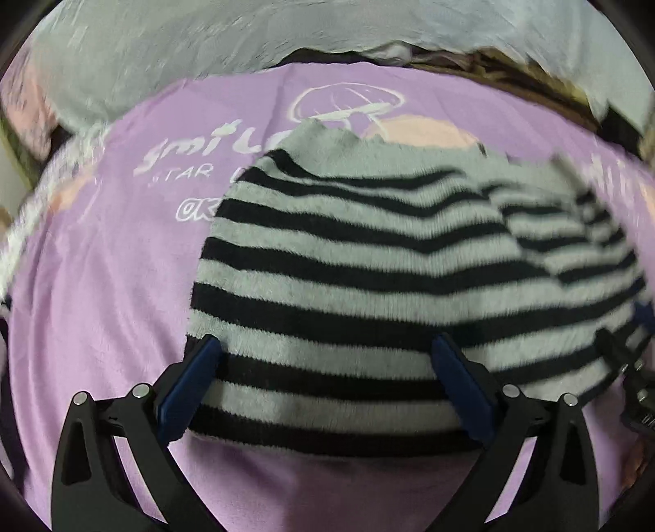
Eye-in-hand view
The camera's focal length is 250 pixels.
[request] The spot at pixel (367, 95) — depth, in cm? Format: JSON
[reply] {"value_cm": 30.2}
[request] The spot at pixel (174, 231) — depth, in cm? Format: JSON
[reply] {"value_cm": 16.6}
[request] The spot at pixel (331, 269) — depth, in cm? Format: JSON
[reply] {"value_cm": 13.4}
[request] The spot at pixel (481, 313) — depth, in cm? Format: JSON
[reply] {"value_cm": 11.0}
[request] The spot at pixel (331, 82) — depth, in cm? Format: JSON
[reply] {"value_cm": 32.9}
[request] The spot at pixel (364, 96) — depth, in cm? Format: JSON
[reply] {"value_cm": 30.1}
